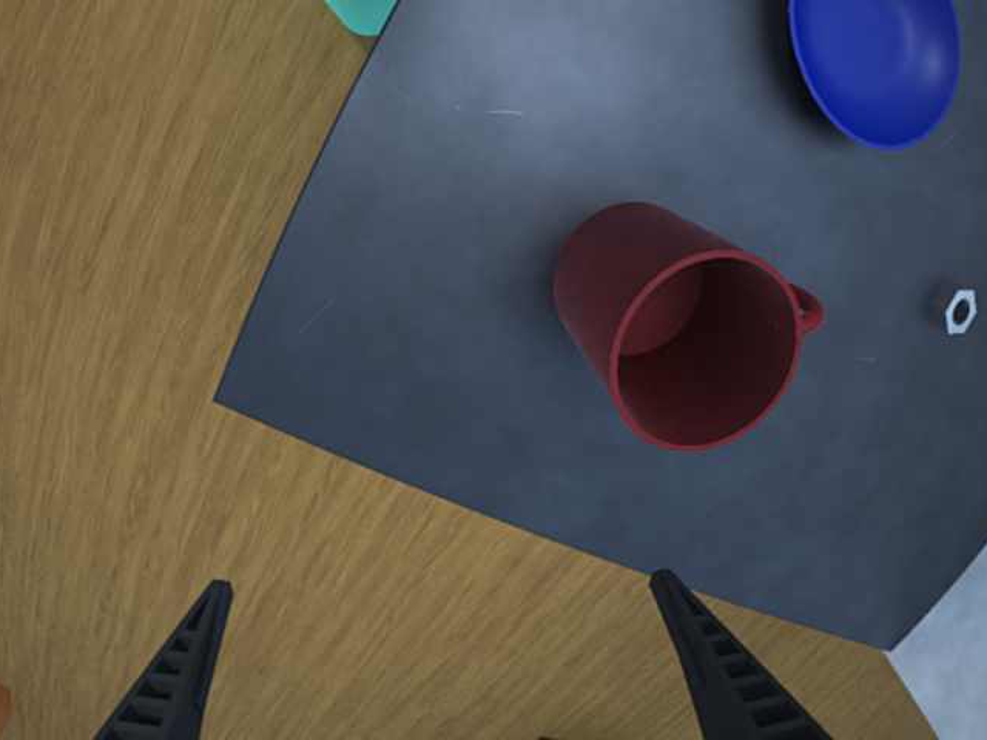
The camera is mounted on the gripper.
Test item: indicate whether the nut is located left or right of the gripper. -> right
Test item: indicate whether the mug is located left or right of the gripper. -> right
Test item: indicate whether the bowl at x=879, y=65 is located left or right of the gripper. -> right
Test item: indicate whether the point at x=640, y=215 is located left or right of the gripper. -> right
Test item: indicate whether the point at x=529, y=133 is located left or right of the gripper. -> right
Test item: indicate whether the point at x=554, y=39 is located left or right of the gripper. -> right
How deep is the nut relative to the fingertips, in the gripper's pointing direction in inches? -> approximately 7.8 in
